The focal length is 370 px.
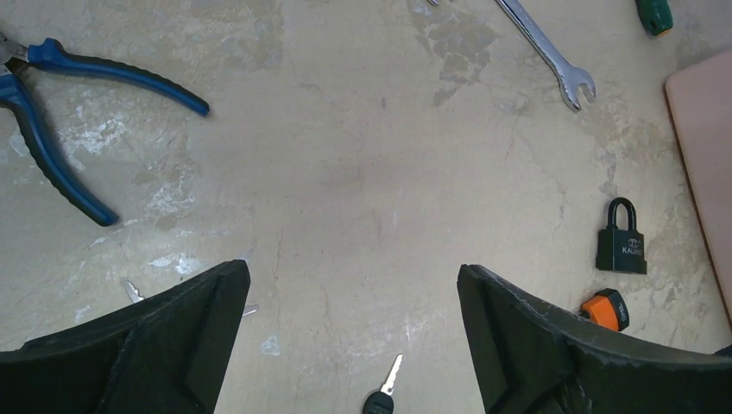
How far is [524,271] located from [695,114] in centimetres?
30.9

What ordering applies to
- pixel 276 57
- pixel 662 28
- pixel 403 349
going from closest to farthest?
pixel 276 57 < pixel 403 349 < pixel 662 28

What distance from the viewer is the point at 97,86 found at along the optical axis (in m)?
0.266

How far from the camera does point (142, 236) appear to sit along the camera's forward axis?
0.272 m

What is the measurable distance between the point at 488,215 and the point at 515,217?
1.40 inches

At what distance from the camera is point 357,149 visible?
334 millimetres

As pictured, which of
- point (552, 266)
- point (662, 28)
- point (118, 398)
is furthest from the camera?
point (662, 28)

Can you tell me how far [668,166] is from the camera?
48.3cm

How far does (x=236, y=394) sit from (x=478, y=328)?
0.242 meters

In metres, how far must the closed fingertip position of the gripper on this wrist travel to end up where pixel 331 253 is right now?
0.175

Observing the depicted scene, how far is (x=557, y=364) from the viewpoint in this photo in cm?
7.1

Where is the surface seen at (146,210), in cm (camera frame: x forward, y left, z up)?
(27.3, 16.8, 0.0)

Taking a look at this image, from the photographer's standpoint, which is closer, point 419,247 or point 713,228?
point 419,247

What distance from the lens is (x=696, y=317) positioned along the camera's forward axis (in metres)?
0.486

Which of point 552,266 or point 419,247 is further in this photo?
point 552,266

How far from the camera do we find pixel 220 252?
28.9 centimetres

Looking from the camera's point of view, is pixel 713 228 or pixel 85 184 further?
pixel 713 228

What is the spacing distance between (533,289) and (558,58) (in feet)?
0.859

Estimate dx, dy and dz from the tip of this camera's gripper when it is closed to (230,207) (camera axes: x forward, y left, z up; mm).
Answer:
(146, 104, 26)

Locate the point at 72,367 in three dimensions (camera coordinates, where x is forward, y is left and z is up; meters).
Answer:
(0.061, 0.050, -0.026)

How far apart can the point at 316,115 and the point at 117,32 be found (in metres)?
0.158

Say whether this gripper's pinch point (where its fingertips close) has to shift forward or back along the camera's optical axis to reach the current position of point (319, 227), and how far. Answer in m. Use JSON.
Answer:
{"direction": "forward", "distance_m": 0.170}

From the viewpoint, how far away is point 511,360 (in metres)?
0.094

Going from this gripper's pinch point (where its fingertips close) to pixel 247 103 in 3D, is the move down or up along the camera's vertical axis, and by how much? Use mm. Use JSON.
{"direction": "up", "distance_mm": 111}

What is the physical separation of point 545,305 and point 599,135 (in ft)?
1.404

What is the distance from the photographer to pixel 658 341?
0.459 meters

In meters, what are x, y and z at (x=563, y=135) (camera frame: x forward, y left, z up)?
(0.421, -0.219, 0.085)
